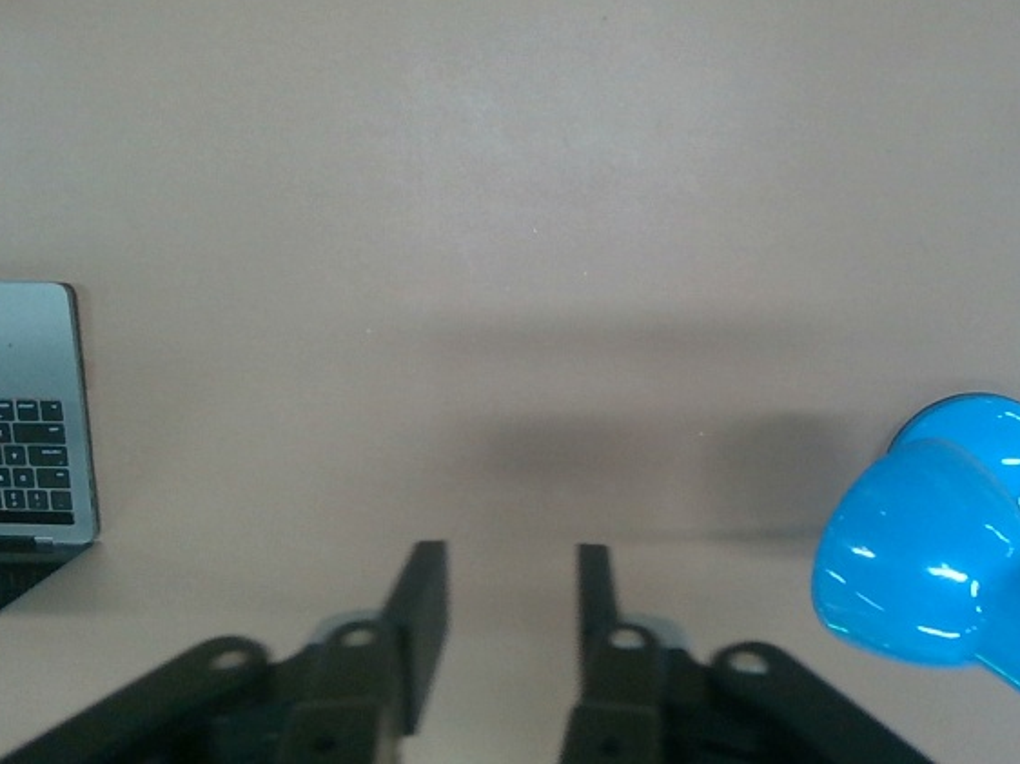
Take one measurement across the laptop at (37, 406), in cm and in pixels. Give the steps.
Physical size ~ 22.7 cm
Endpoints: (37, 282), (37, 583)
Apparent size = 583 - 282 = 301 px
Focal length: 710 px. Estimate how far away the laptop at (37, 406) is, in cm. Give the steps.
Distance = focal length * physical size / apparent size = 710 * 22.7 / 301 = 53.5 cm
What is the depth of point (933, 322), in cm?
52.8
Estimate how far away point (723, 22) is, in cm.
49.6
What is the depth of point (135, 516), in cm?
56.4
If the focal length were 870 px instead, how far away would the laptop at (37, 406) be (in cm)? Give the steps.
Distance = focal length * physical size / apparent size = 870 * 22.7 / 301 = 65.6 cm
